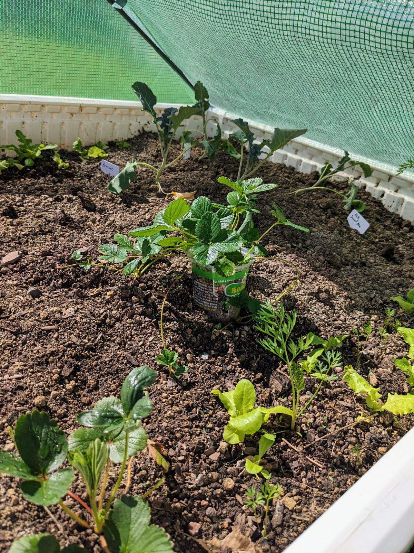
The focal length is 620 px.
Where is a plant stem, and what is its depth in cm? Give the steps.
Location: (119, 477)
Edge pixels: (107, 514), (127, 432)
Apparent span = sqrt((127 - 107)^2 + (514 - 432)^2) = 84 px
True span ≈ 8.7 cm
Distance from the camera = focal length * true span / apparent span = 620 * 8.7 / 84 = 64.2 cm
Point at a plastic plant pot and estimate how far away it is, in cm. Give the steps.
Location: (219, 289)
Edge pixels: (204, 310), (247, 250)
Apparent span = sqrt((247 - 204)^2 + (310 - 250)^2) = 74 px
True span ≈ 10.9 cm
Distance from the camera = focal length * true span / apparent span = 620 * 10.9 / 74 = 91.3 cm
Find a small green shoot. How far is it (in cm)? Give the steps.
Location: (262, 500)
Edge pixels: (262, 535), (269, 474)
Apparent span = sqrt((269 - 262)^2 + (535 - 474)^2) = 61 px
True span ≈ 7.1 cm
Distance from the camera = focal length * true span / apparent span = 620 * 7.1 / 61 = 72.2 cm
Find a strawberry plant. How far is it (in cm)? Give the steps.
Location: (196, 233)
Edge pixels: (75, 264), (280, 211)
Apparent span = sqrt((280 - 75)^2 + (264 - 211)^2) = 212 px
True span ≈ 30.2 cm
Distance from the camera = focal length * true span / apparent span = 620 * 30.2 / 212 = 88.3 cm
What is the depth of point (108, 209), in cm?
120.0
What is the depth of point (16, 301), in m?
0.917
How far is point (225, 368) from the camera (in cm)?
87.6
